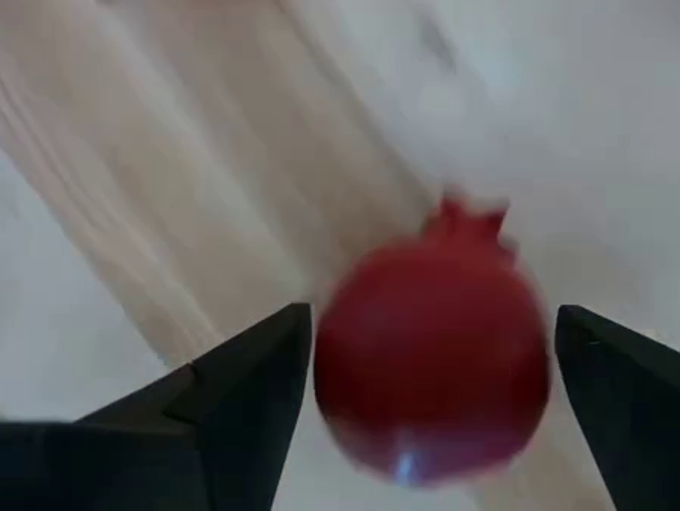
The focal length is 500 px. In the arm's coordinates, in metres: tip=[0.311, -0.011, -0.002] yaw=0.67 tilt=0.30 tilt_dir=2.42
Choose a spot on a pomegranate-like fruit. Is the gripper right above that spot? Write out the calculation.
Pomegranate-like fruit: pixel (430, 357)
Spot straight below the gripper: (437, 324)
Gap right in the picture ≈ -0.002 m
Gap up in the picture ≈ 0.000 m
Picture right, in the arm's axes = (cos(yaw), sin(yaw)) = (cos(0.67), sin(0.67)) = (0.784, 0.621)
Picture up, in the arm's axes = (-sin(yaw), cos(yaw)) = (-0.621, 0.784)
Move = gap right · picture right + gap up · picture up = -0.002 · (0.784, 0.621) + 0.000 · (-0.621, 0.784) = (-0.002, -0.001) m
New position = tip + move = (0.311, -0.011) + (-0.002, -0.001) = (0.309, -0.012) m
Length of the move = √((-0.002)² + (-0.001)²) = 0.002 m
Lined up (within 0.02 m)? 0.002 < 0.02, so yes
